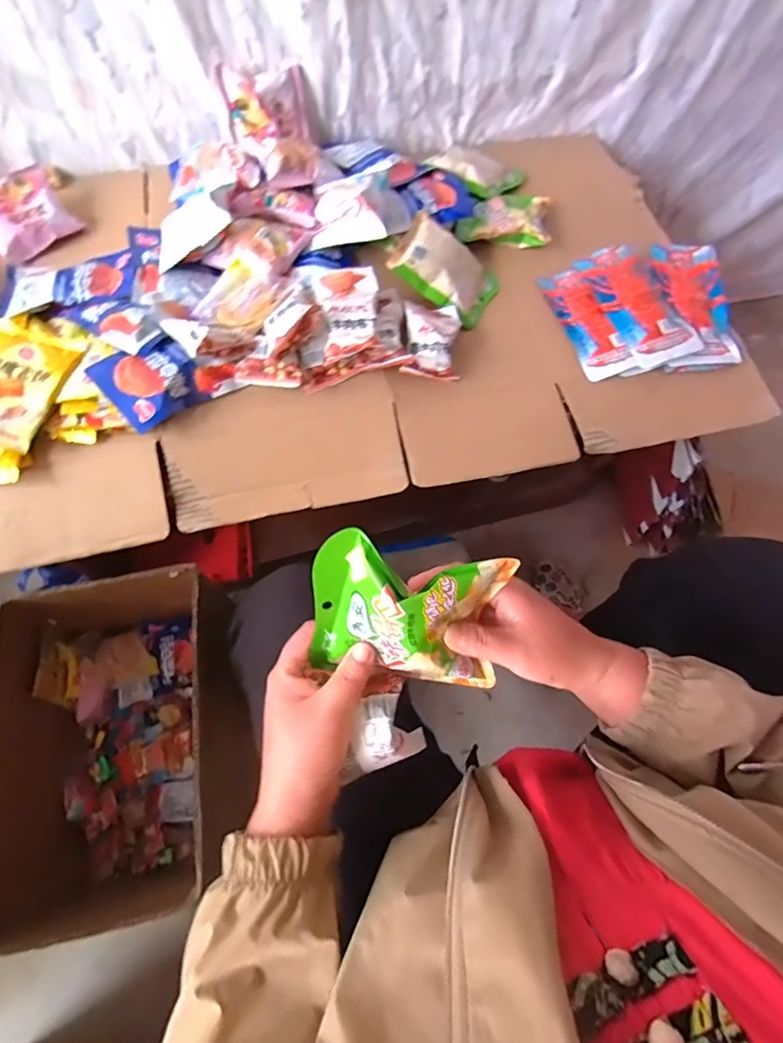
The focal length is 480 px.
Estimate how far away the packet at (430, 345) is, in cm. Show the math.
Edge pixels: (430, 308), (430, 377)
Physical span ≈ 9.0 cm
Apparent span = 377 - 308 = 69 px
Depth = focal length · physical span / apparent span = 480 · 9.0 / 69 = 62.6 cm
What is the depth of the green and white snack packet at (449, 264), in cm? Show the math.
Edge pixels: (402, 238), (487, 306)
Physical span ≈ 15.0 cm
Apparent span = √((487 - 402)² + (306 - 238)²) = 109 px
Depth = focal length · physical span / apparent span = 480 · 15.0 / 109 = 66.1 cm
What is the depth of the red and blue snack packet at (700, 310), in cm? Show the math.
Edge pixels: (687, 245), (704, 370)
Physical span ≈ 17.6 cm
Apparent span = √((704 - 687)² + (370 - 245)²) = 126 px
Depth = focal length · physical span / apparent span = 480 · 17.6 / 126 = 67.0 cm
